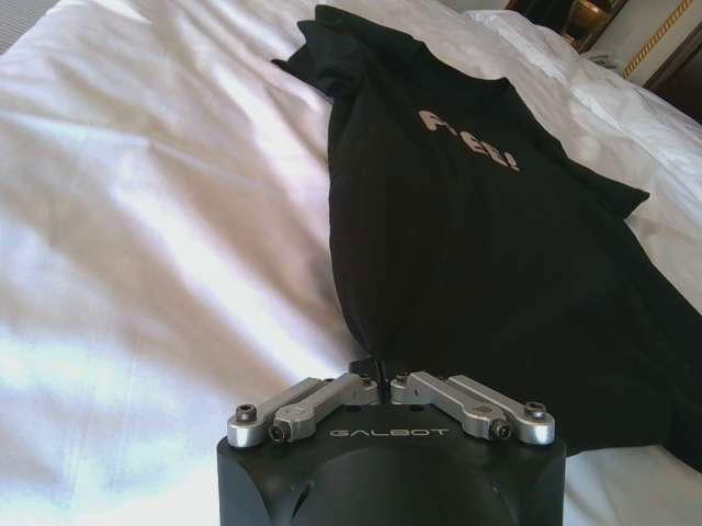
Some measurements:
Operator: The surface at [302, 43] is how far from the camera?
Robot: approx. 56.3 centimeters
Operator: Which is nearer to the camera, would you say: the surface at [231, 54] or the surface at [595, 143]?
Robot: the surface at [231, 54]
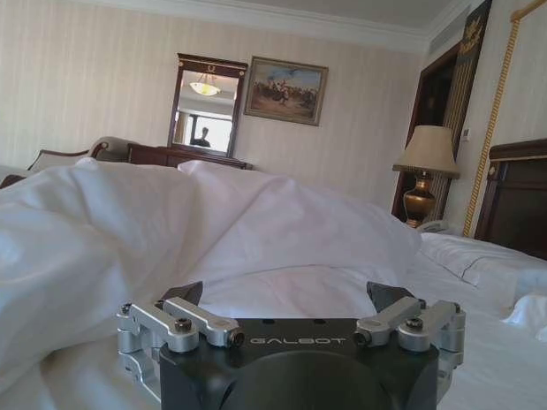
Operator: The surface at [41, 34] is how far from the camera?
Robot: approx. 367.3 centimeters
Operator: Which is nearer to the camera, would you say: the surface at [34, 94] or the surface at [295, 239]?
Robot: the surface at [295, 239]
